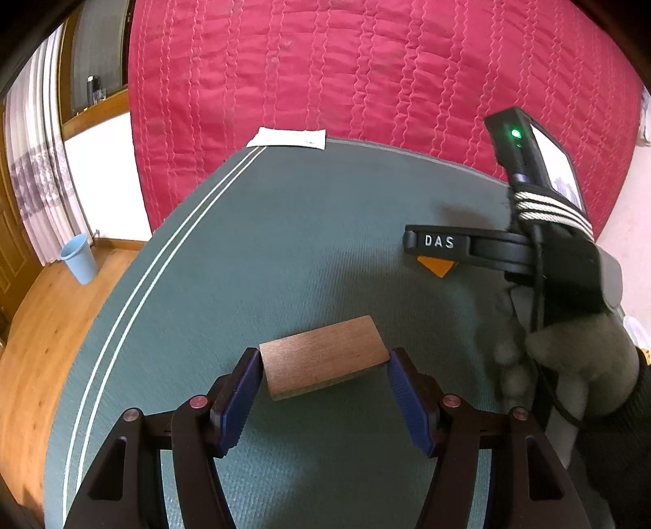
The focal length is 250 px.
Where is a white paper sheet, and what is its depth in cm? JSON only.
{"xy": [267, 136], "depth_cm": 43.1}
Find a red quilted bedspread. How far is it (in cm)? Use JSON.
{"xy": [265, 76], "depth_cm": 40.0}
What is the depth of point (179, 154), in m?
0.528
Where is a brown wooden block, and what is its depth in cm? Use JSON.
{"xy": [310, 360], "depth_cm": 11.3}
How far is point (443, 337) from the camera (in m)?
0.168
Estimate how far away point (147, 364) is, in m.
0.128
